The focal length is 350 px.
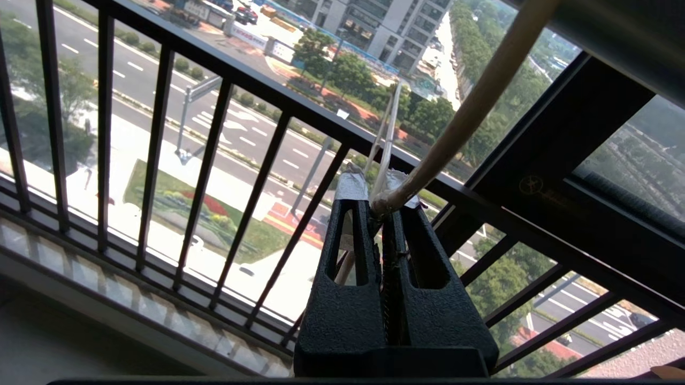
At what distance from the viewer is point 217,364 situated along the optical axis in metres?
1.274

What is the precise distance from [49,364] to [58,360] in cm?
2.2

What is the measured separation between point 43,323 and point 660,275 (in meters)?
1.701

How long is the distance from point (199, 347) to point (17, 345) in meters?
0.534

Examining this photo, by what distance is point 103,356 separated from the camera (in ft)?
3.779

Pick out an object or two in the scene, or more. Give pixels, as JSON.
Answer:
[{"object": "thin white wire hanger", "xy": [387, 146]}]

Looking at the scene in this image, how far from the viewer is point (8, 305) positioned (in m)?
1.139

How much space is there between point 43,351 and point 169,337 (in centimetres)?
36.0

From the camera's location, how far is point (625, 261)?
0.682 m

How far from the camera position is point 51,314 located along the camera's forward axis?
1166 mm

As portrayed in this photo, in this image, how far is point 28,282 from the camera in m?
1.194

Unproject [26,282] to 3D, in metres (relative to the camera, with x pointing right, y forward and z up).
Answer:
(-1.118, 1.193, -0.289)

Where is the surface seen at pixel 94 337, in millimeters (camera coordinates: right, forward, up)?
(-867, 1175, -473)

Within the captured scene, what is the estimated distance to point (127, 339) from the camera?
120.9 centimetres

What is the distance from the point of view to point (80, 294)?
1.215 metres
